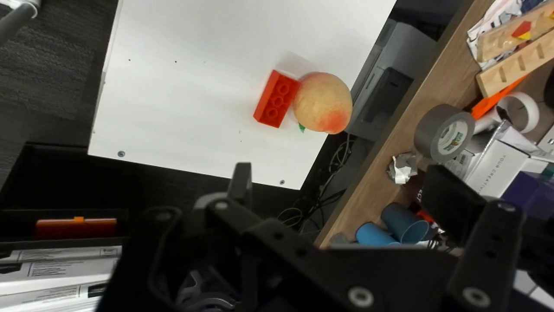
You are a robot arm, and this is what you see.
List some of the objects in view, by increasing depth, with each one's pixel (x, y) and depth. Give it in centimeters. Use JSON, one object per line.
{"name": "peach", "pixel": [322, 102], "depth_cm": 36.5}
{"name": "red toy brick", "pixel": [280, 90], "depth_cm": 38.9}
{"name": "wooden block with slots", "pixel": [491, 43], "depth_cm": 61.4}
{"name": "white cardboard box", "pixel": [15, 278], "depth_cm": 62.0}
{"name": "wooden block with slots", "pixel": [490, 81], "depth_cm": 65.1}
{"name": "grey duct tape roll", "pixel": [445, 131], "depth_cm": 65.3}
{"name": "white cardboard box", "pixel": [85, 294], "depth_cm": 65.4}
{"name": "white cardboard box", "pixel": [496, 170], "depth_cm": 66.1}
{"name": "white cardboard box", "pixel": [25, 255], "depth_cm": 66.6}
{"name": "crumpled paper ball", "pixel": [403, 166], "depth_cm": 66.7}
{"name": "purple box", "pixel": [533, 193], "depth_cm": 66.8}
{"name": "white tape roll", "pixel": [491, 118], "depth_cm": 69.8}
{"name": "blue cup", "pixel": [404, 225], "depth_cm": 71.2}
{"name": "blue cup", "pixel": [369, 234], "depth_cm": 75.2}
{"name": "orange box", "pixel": [78, 227], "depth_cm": 81.1}
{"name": "grey printer", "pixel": [401, 51], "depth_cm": 110.6}

